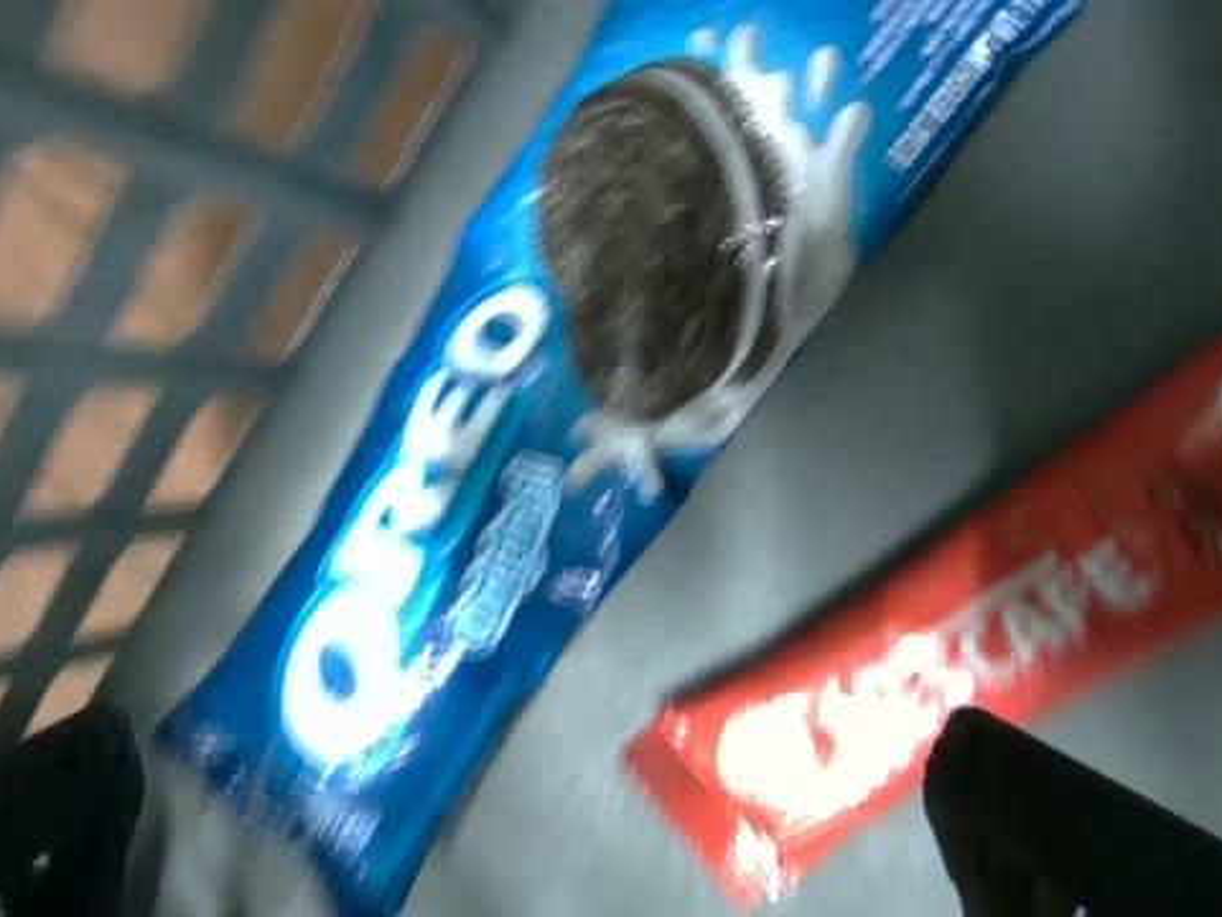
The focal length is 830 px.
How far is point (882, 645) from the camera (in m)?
0.125
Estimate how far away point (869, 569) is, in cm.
12.6
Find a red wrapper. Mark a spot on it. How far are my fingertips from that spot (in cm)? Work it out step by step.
Where the fingertips would meet: pixel (518, 752), depth ≈ 9.5 cm
Red wrapper: pixel (1169, 523), depth ≈ 10.5 cm
Forward = object depth − fingertip depth = 10.5 − 9.5 = 1.0 cm
Right of the fingertips ≈ 8.4 cm
Down from the fingertips ≈ -2.5 cm
Total distance = √(forward² + right² + down²) = √(1.0² + 8.4² + (-2.5)²) = 8.8 cm
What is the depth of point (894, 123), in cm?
10.3
